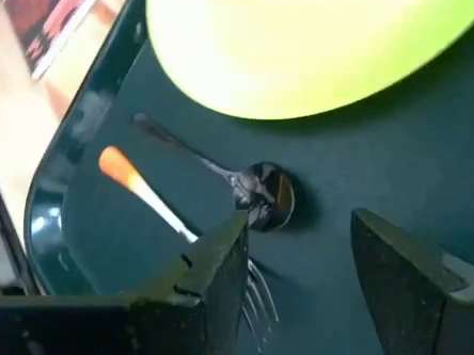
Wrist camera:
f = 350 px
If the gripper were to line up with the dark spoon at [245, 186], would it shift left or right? left
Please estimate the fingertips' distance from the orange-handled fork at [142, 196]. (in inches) 7 inches
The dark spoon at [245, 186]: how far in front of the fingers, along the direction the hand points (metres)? 0.08 metres
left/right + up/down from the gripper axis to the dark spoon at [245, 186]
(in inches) 1 inch left; 1 inch down
